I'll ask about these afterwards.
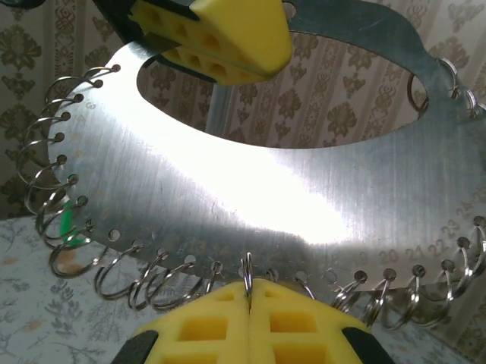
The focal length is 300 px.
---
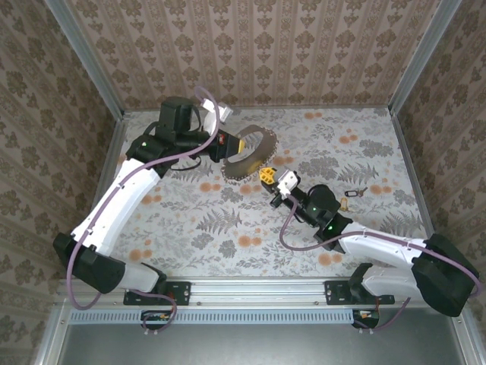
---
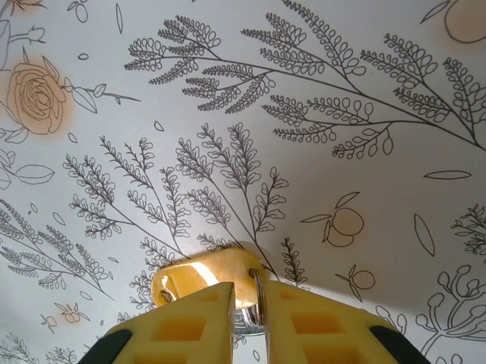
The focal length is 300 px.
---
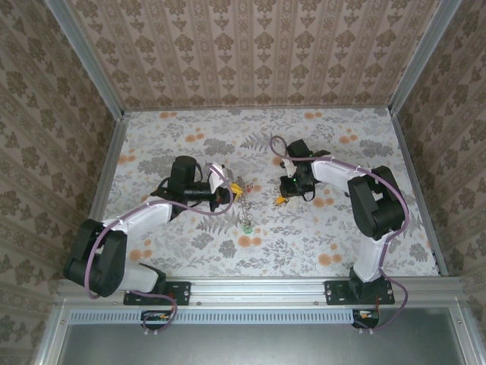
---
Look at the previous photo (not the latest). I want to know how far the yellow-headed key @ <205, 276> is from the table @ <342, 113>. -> 2.9 inches
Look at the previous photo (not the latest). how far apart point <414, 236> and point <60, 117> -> 5.0 inches
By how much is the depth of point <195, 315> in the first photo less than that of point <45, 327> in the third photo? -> 3.0 inches
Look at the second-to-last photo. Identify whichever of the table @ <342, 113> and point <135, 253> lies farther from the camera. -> point <135, 253>
